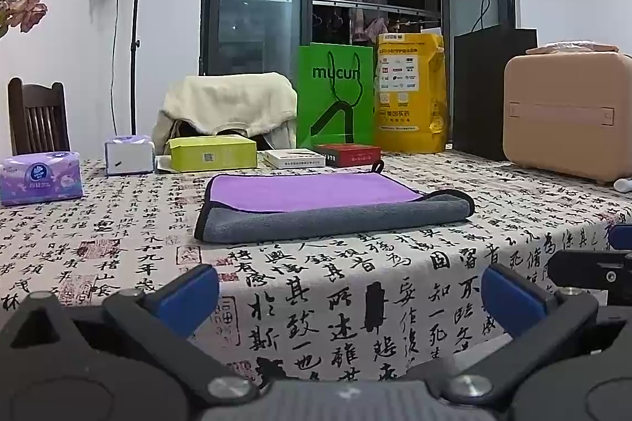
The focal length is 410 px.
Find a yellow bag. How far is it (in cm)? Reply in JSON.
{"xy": [413, 106], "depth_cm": 103.2}
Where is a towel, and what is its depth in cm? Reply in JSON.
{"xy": [253, 106], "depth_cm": 173.2}
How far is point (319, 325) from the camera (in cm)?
30.8
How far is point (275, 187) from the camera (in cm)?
60.2
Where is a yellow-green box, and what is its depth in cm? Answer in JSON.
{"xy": [226, 150], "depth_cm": 77.4}
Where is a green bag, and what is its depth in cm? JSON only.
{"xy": [336, 81], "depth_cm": 97.3}
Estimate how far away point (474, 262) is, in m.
0.363
